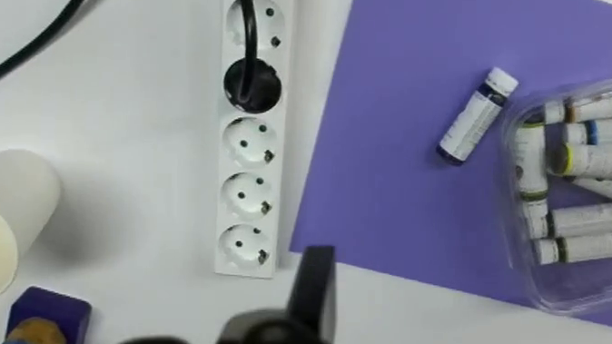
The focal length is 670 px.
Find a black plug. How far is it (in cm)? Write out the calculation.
Position in the image: (258, 101)
Opposite edges: (231, 65), (273, 106)
Size in pixels = sqrt((273 - 231)^2 + (106 - 65)^2) = 59 px
Real size: about 4.0 cm
Depth = focal length * real size / size in pixels = 670 * 4.0 / 59 = 45.4 cm
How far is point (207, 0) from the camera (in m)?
0.480
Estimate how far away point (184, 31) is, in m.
0.487
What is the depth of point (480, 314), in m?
0.598
